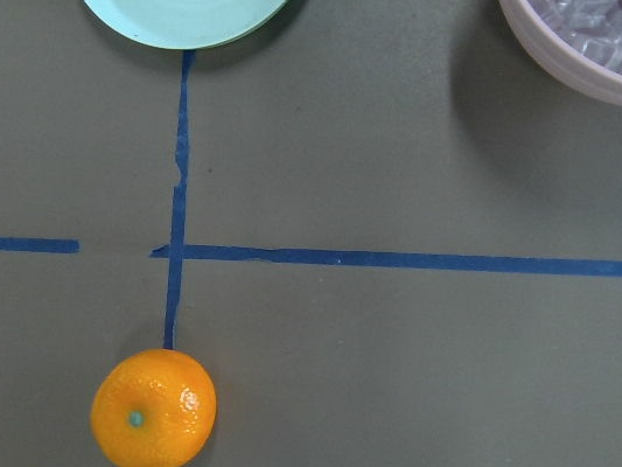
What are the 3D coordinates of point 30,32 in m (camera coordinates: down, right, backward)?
(-0.150, -0.209, -0.403)

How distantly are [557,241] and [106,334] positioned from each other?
309 mm

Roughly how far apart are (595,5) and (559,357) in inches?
8.28

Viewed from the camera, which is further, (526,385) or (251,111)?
(251,111)

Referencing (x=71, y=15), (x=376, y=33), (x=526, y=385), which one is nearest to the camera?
(x=526, y=385)

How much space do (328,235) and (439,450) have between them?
0.156 meters

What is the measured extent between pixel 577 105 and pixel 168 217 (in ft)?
0.926

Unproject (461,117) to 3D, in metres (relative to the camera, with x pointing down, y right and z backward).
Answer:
(-0.077, 0.100, -0.359)

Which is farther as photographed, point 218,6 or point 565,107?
point 218,6

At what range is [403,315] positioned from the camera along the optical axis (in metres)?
0.353

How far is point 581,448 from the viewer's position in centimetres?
33.3

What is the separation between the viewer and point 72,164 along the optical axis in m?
0.390

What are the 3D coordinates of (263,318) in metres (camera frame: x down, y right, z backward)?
(0.057, -0.032, -0.364)

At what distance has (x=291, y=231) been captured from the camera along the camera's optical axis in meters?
0.366

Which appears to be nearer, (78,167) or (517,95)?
(517,95)

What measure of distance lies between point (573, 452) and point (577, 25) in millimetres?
256

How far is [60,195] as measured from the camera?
15.32 inches

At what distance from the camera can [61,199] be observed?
1.276 feet

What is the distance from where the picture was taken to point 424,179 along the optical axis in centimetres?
35.8

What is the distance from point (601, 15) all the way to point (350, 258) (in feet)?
0.668

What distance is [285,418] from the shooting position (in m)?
0.357

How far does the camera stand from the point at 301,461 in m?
0.353

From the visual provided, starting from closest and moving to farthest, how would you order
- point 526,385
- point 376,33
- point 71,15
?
point 526,385
point 376,33
point 71,15
